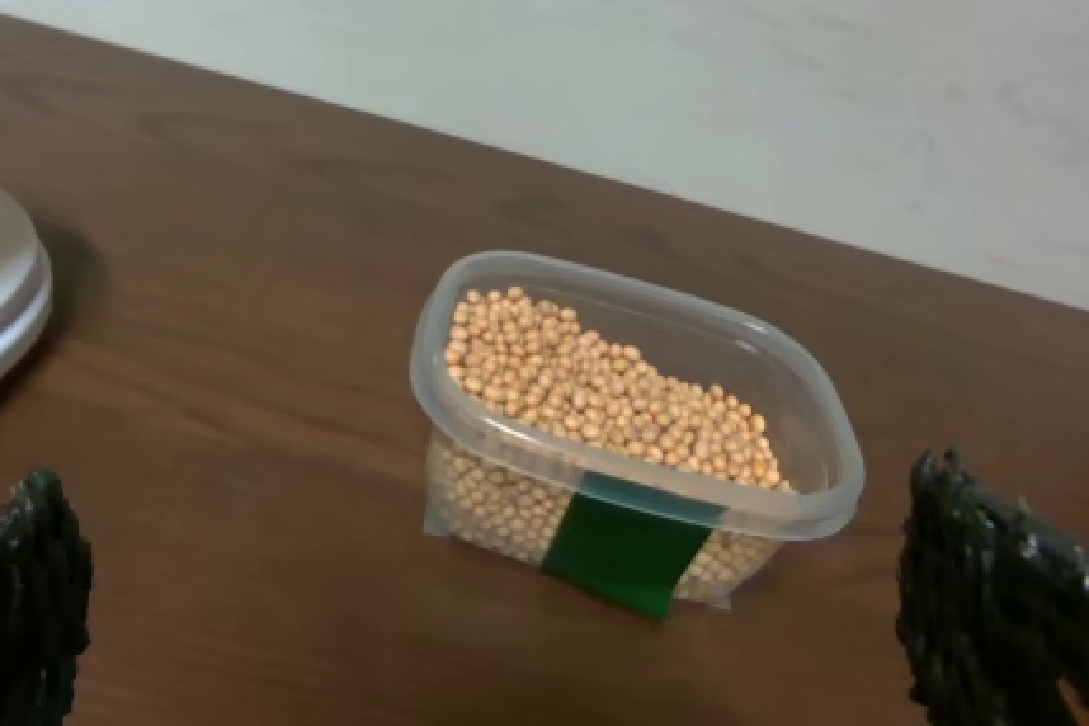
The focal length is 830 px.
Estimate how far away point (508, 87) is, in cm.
59.5
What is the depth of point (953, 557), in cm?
8.8
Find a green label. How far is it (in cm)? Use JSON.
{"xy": [625, 549], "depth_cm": 27.8}
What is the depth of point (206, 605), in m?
0.26
